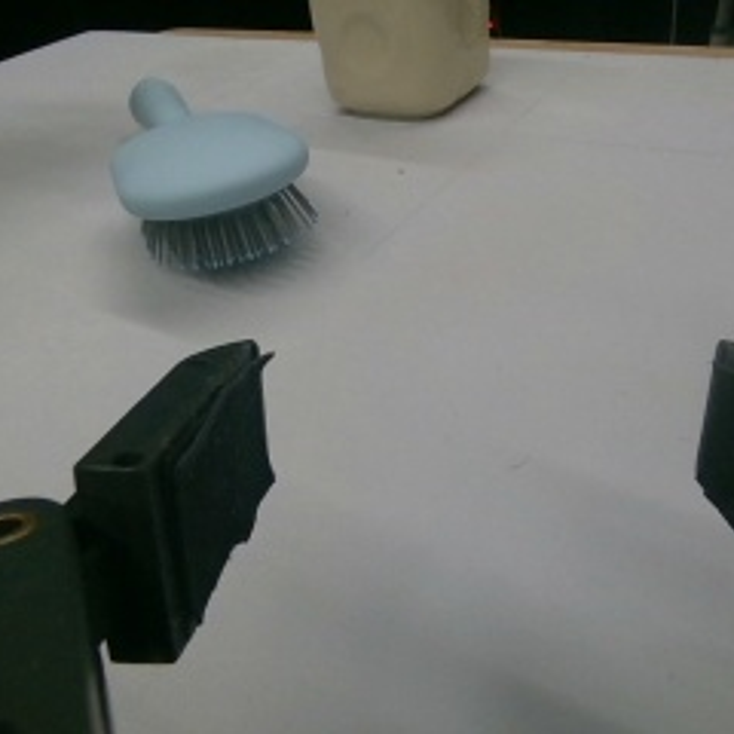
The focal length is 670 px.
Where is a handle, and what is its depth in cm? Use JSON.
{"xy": [163, 96], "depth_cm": 34.2}
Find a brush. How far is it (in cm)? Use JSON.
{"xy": [209, 169], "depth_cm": 22.0}
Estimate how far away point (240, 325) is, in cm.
23.0
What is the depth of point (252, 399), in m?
0.10
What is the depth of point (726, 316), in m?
0.21
